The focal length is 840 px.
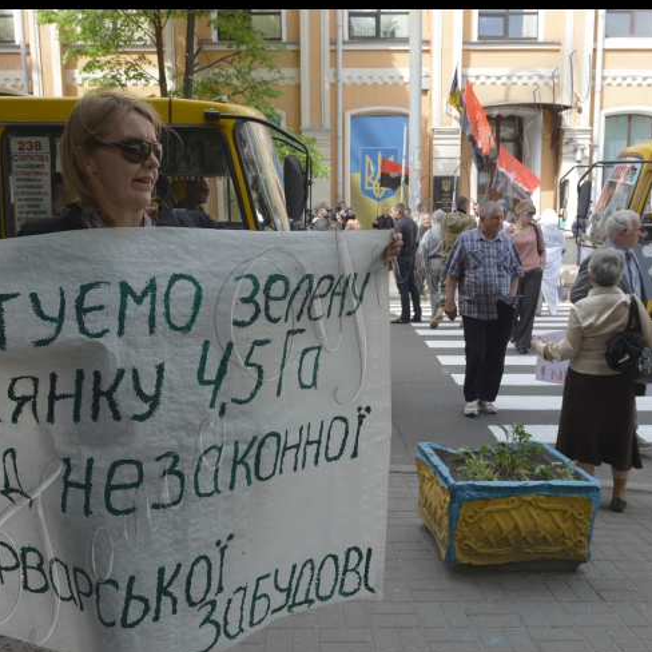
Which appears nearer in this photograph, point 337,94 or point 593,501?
point 593,501

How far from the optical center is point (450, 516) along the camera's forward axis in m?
4.36

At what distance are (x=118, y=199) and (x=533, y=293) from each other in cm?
912

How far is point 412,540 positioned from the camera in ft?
16.1

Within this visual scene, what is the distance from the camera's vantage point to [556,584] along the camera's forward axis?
4374 mm

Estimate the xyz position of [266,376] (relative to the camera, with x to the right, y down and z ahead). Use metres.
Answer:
(-0.16, 0.14, 2.31)

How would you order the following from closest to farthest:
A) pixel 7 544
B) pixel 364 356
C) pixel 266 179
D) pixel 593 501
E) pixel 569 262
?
pixel 7 544, pixel 364 356, pixel 593 501, pixel 266 179, pixel 569 262

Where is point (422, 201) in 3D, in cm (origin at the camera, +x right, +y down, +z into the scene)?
(270, -349, 2390)

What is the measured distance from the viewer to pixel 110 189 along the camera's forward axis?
2.28 m

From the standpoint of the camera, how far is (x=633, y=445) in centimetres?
555

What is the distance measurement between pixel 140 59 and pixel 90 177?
16774 mm

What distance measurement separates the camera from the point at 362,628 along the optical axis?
387cm

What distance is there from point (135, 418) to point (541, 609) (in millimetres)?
2757

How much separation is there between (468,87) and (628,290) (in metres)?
12.9

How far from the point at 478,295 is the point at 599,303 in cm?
219

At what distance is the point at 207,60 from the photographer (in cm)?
2304

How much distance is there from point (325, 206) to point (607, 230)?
11749mm

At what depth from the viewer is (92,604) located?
2107 millimetres

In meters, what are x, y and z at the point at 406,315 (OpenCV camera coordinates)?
(1.33, -0.16, 14.02)

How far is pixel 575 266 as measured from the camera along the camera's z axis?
19.7 meters

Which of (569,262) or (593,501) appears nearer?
(593,501)

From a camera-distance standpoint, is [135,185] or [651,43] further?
[651,43]

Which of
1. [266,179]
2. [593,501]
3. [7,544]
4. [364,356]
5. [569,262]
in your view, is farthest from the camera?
[569,262]
